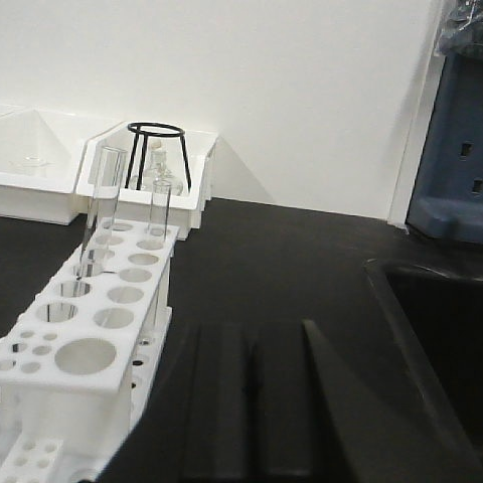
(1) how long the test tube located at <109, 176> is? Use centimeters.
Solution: 8.9 cm
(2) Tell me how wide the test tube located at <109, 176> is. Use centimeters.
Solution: 1.7 cm
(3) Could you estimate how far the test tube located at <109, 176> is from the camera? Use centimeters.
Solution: 33.7 cm
